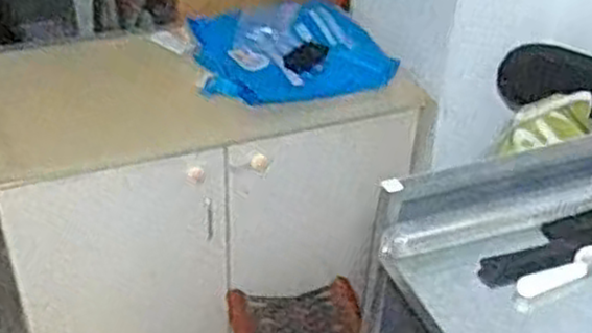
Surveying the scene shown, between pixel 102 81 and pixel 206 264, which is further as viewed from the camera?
pixel 102 81

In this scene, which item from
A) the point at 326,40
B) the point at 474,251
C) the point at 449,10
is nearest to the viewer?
the point at 474,251

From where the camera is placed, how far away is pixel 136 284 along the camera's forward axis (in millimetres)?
1535

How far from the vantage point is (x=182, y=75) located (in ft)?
6.528

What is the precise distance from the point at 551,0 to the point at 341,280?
70.2 cm

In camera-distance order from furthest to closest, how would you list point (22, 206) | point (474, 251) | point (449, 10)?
point (449, 10) > point (22, 206) > point (474, 251)

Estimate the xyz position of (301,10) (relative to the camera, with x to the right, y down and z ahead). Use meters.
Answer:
(0.012, -0.338, 1.785)

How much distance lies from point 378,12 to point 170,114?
558mm

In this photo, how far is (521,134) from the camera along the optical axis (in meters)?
1.462

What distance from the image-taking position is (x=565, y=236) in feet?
3.297

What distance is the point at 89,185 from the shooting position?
55.08 inches

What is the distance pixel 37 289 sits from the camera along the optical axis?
1.463m

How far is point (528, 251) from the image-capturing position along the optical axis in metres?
0.971

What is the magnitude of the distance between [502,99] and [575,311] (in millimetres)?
793

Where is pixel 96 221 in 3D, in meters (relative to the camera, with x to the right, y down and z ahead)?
(-0.354, 0.099, 1.437)

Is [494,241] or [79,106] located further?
[79,106]

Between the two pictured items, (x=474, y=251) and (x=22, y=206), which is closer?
(x=474, y=251)

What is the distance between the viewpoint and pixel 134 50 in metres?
1.920

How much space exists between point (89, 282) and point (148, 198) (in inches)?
8.09

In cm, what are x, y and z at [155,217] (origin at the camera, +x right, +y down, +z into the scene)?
(-25.7, 9.4, 147.3)

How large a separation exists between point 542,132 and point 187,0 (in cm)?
91.4

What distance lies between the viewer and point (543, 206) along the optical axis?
40.05 inches

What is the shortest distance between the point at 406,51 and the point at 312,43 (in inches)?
7.83
